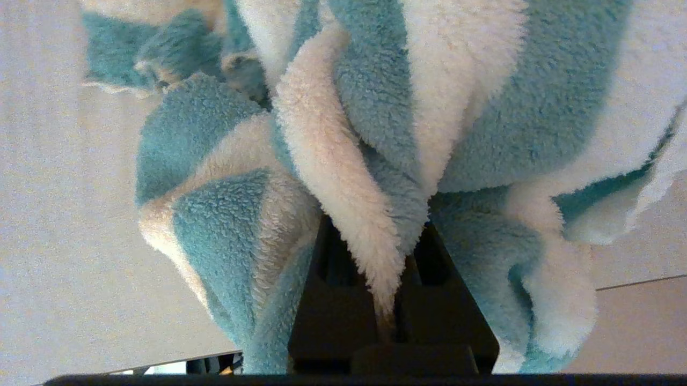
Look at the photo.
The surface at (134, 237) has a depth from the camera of 7.4 inches.
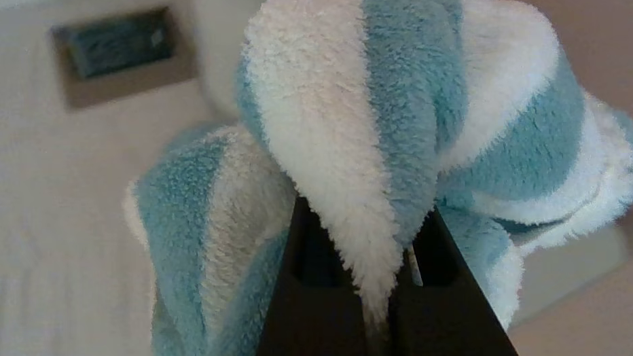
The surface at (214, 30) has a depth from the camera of 11.4 inches.
